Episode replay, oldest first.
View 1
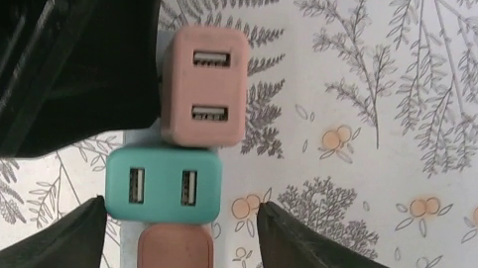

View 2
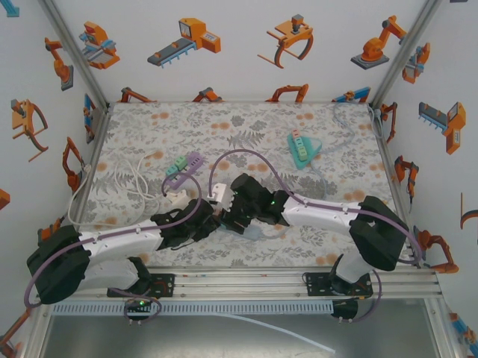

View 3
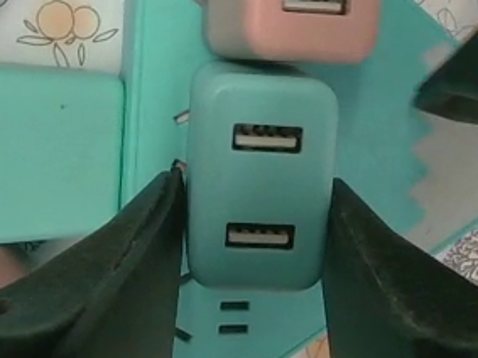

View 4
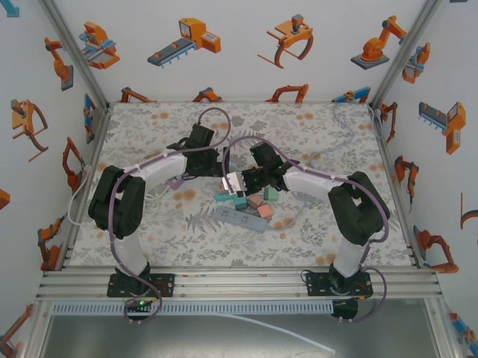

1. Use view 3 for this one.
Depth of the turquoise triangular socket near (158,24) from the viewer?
15.3 centimeters
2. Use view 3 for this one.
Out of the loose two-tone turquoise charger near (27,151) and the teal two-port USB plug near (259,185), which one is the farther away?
The loose two-tone turquoise charger
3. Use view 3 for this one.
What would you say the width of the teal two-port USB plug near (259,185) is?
2.7 centimeters
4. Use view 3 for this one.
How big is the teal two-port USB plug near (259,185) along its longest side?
4.2 centimeters
